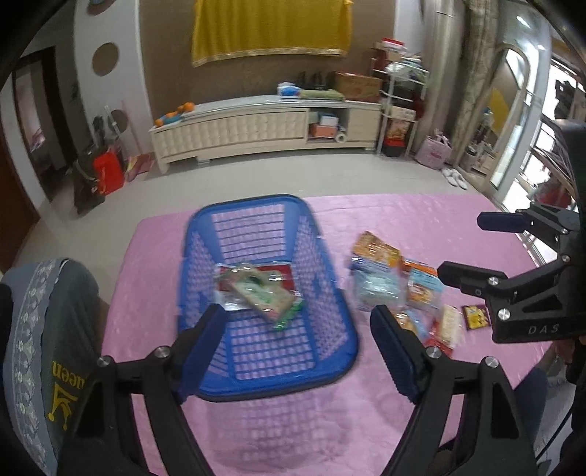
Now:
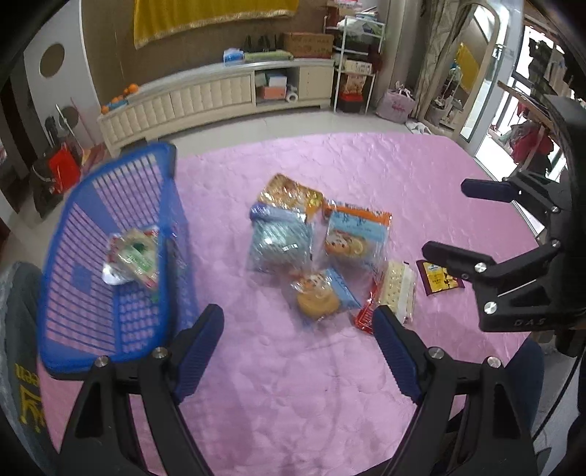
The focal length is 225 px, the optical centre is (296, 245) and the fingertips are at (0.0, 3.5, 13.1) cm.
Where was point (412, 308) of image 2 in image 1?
[458, 340]
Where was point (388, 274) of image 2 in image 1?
[444, 316]
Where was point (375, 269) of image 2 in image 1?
[437, 312]
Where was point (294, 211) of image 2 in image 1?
[380, 263]
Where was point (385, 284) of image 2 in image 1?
[442, 323]
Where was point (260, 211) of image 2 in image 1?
[360, 263]
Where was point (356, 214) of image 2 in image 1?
[425, 270]
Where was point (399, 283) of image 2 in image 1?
[451, 322]
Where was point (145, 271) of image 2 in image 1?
[267, 303]
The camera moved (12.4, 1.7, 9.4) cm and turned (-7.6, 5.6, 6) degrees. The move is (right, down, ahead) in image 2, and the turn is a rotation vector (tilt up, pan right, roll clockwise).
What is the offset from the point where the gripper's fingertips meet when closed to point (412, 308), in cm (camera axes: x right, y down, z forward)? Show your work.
Same point in image 1: (458, 340)
Lens distortion: too large to triangulate
Depth by eye: about 23.5 cm
Right of the camera: about 13.8 cm
Down from the camera: about 7.5 cm
From the fingertips = (right, down, depth) - fingertips = (13.8, 7.5, 23.5) - (0.0, 3.5, 13.1) = (13.8, 4.0, 10.4) cm
Is that point where the fingertips would close? no
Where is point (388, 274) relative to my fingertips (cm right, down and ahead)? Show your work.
Same point in image 1: (444, 316)
Lens distortion: too large to triangulate
Depth by eye: about 26.2 cm
Right of the camera: about 11.3 cm
Down from the camera: about 3.6 cm
From the fingertips = (right, down, depth) - fingertips = (11.3, 3.6, 26.2) - (0.0, 3.5, 13.1) = (11.3, 0.1, 13.1) cm
Is that point where the fingertips would close? no
